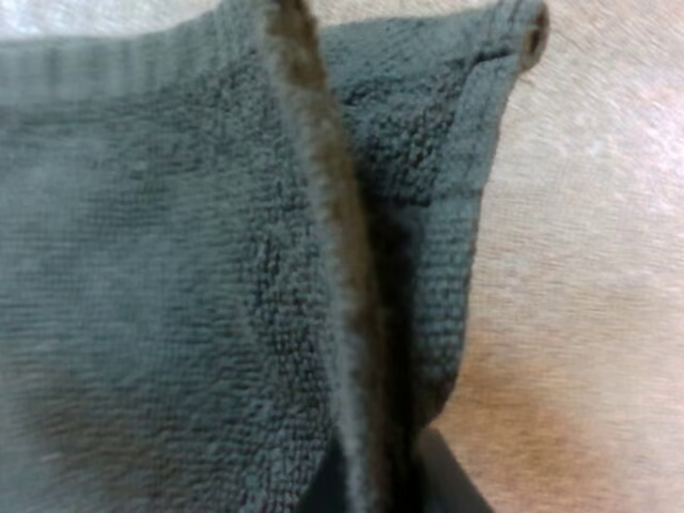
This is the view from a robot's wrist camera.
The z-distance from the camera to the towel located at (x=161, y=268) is 15.5 centimetres.
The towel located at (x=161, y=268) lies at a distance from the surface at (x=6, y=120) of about 5.3 centimetres.
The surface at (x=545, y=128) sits 21.0 centimetres from the camera.
